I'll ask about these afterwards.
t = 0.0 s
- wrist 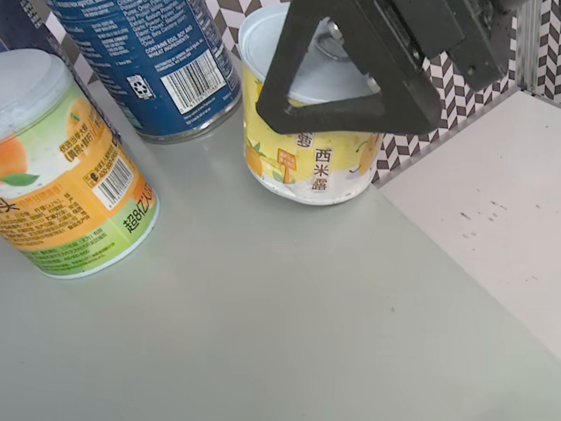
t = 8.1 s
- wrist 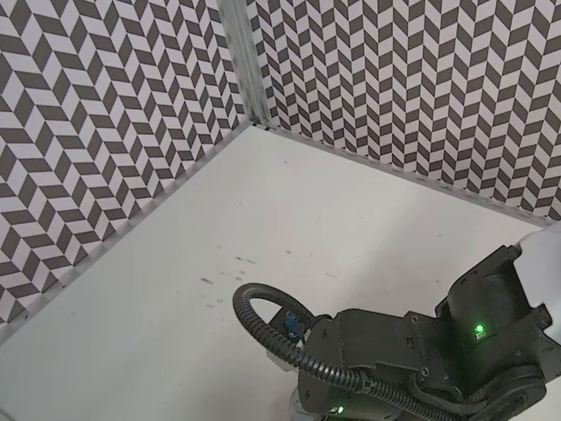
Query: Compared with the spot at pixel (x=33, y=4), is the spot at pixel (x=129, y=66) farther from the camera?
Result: Yep
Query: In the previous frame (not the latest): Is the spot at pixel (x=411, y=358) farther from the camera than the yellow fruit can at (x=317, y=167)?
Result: Nope
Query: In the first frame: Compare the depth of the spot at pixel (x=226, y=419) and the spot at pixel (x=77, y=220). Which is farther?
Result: The spot at pixel (x=77, y=220)
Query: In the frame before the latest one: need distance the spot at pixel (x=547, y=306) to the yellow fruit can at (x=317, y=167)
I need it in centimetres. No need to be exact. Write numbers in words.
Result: Forty-five centimetres
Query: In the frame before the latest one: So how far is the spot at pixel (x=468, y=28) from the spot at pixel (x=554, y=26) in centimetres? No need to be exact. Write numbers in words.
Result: Eighty-two centimetres
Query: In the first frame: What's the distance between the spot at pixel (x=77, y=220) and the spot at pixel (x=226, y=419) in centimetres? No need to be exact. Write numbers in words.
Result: Thirteen centimetres
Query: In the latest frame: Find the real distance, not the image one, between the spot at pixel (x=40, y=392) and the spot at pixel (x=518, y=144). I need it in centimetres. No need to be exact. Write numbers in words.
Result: Seventy-two centimetres
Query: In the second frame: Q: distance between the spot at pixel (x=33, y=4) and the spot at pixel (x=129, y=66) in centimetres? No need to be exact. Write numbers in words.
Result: Thirteen centimetres
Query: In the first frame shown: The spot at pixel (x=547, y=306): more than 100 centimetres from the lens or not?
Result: Nope
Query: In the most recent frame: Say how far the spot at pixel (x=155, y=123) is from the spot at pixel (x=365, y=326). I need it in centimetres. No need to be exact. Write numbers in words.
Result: Sixty-one centimetres
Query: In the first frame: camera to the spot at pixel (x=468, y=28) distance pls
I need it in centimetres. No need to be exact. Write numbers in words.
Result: Sixteen centimetres
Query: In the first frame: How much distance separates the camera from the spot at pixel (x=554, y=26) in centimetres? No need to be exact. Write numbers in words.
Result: Seventy-eight centimetres
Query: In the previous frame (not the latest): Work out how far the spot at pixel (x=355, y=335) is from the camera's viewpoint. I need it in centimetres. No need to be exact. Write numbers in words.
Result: Twenty centimetres
